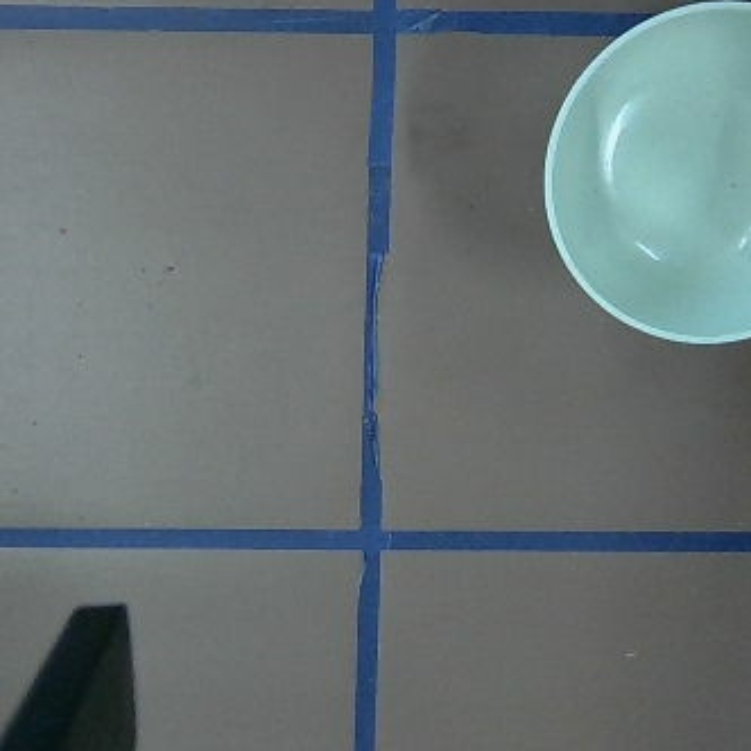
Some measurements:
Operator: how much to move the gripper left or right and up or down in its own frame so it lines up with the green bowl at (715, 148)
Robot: right 14.0 centimetres, then up 6.6 centimetres
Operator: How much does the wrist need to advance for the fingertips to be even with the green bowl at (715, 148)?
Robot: ~31.1 centimetres
